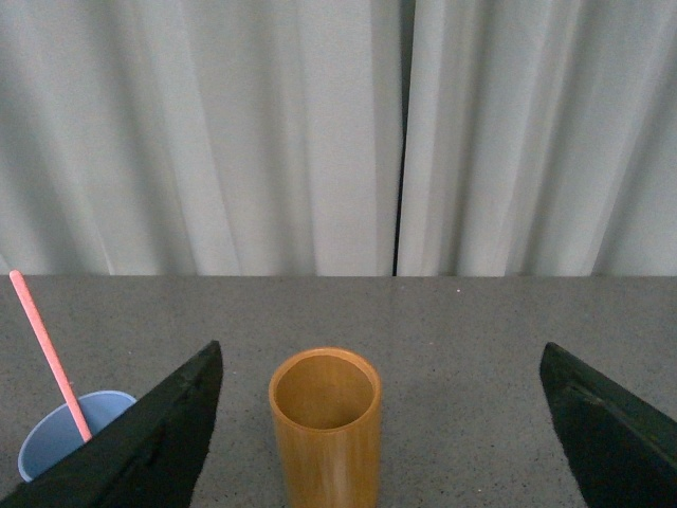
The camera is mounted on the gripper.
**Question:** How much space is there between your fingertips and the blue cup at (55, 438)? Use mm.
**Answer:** 339

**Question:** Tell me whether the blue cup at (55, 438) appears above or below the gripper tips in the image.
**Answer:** below

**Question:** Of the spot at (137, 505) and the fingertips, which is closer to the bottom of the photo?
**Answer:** the spot at (137, 505)

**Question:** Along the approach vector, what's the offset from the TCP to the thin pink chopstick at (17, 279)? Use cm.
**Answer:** 16.5

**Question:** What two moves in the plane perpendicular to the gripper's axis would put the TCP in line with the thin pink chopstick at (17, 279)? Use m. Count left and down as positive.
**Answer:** 0.230, 0.086

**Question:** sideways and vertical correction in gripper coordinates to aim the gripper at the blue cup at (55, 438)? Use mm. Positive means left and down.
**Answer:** 228, 212

